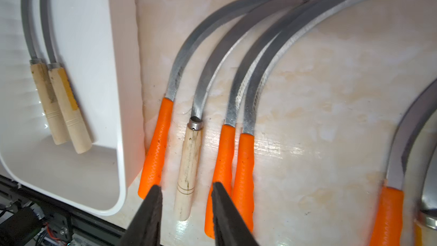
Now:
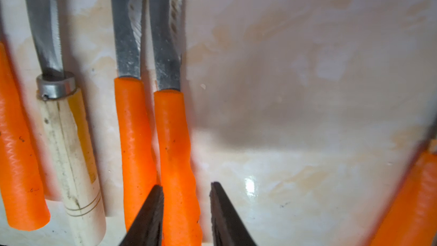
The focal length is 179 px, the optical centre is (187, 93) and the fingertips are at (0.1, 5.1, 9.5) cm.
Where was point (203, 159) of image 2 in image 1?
[259, 174]
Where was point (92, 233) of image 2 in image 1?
[187, 210]
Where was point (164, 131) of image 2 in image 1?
[242, 152]
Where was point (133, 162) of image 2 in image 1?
[223, 166]
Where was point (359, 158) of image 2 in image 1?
[349, 186]
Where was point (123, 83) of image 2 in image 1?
[226, 127]
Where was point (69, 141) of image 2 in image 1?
[195, 150]
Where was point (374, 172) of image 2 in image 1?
[360, 197]
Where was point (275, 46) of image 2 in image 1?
[299, 121]
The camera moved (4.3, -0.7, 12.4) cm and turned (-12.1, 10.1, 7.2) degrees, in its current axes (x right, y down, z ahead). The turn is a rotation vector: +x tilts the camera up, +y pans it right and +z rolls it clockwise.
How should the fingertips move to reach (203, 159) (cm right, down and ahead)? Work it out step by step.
In image 1: (259, 174)
Lens distortion: small, but non-square pixels can throw off triangulation
Depth by eye ≈ 11.6 cm
Right of the camera ≈ 1.0 cm
Down from the camera ≈ 4.0 cm
Offset = (right, down, depth) - fingertips = (1.0, 4.0, 11.6) - (0.1, 5.1, 9.5) = (0.9, -1.1, 2.1) cm
Is that point where the fingertips would close? no
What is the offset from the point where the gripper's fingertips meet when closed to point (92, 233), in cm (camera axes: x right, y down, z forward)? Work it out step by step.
In image 1: (187, 210)
Lens distortion: small
Without the rotation = (187, 210) rotated by (12.1, -10.1, -7.2) degrees = (168, 164)
Parallax in x = 168 - 92 = 76 px
Pixels from centre = 168 - 187 = -19 px
Depth = (focal length × move right - pixels from centre × move ahead) / parallax = (179 × 4.3 - (-19) × 12.4) / 76 = (769.7 - (-235.6)) / 76 = 1005.3 / 76 = 13.2 cm
Right of the camera ≈ -6.9 cm
Down from the camera ≈ 9.6 cm
Offset = (right, down, depth) - fingertips = (-6.9, 9.6, 13.2) - (0.1, 5.1, 9.5) = (-7.0, 4.5, 3.7) cm
Is that point where the fingertips would close? no
